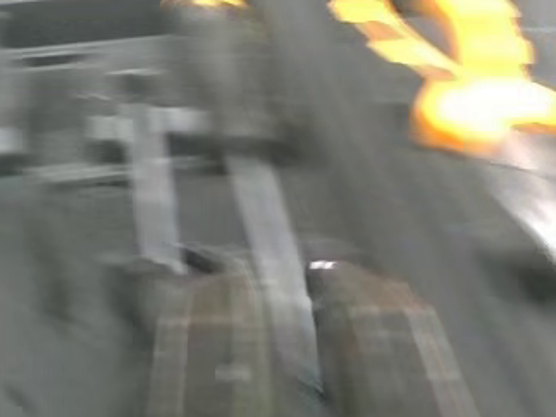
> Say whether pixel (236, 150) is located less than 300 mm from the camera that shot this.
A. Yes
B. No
A
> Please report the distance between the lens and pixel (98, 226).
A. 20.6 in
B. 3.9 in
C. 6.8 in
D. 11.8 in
C
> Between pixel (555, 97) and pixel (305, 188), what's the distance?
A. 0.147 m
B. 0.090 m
B
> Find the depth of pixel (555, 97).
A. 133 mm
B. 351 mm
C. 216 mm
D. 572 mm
C
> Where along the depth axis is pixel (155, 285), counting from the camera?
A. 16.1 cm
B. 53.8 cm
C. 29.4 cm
A
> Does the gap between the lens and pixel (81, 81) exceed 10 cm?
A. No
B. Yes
B
